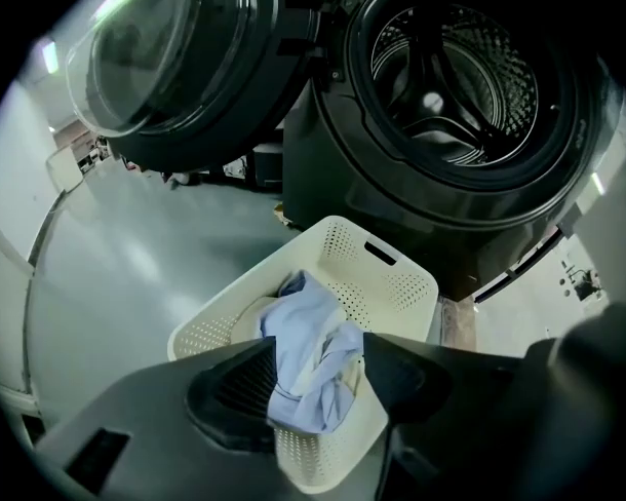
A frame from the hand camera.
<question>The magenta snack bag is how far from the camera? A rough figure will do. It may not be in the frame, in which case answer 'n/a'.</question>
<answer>n/a</answer>
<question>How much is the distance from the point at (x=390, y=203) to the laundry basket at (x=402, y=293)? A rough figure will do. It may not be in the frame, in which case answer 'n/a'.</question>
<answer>7 in</answer>
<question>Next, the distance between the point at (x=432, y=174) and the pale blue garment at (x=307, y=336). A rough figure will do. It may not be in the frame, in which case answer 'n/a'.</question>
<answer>13 in</answer>
